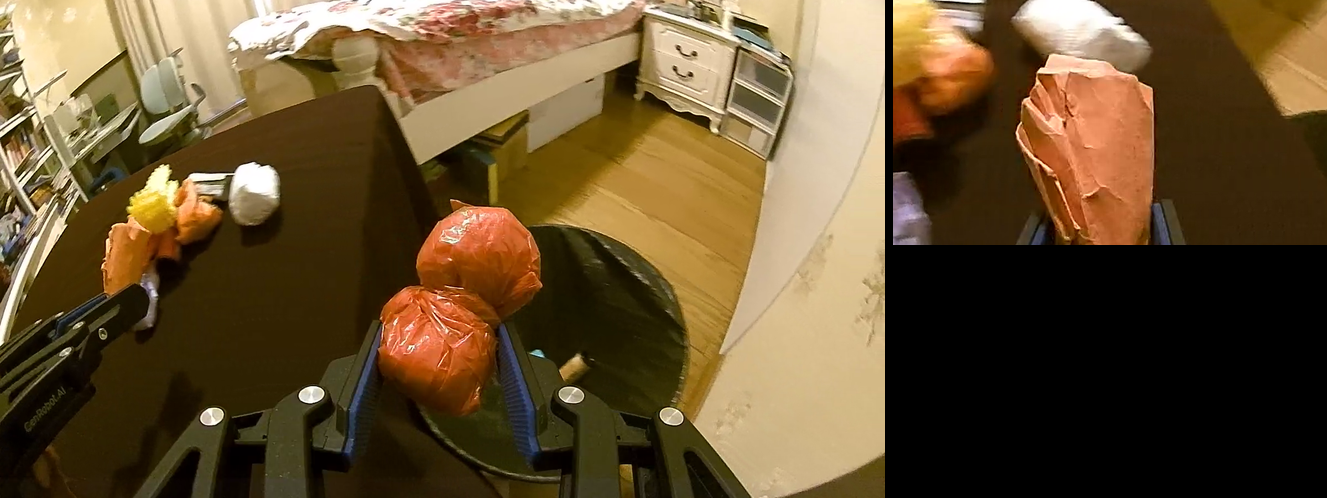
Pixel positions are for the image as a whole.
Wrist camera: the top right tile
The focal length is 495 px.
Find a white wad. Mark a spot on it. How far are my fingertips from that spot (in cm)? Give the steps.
Where the fingertips would meet: pixel (1094, 230), depth ≈ 13.1 cm
White wad: pixel (1082, 35), depth ≈ 21.9 cm
Ahead = object depth - fingertip depth = 21.9 - 13.1 = 8.8 cm
Right of the fingertips ≈ -0.5 cm
Down from the fingertips ≈ -6.4 cm
Straight-line distance = √(ahead² + right² + down²) = √(8.8² + (-0.5)² + (-6.4)²) = 10.9 cm
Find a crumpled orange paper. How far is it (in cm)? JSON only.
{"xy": [1093, 155], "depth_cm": 10.9}
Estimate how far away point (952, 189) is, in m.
0.195
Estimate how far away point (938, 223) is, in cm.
18.3
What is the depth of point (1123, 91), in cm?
11.5
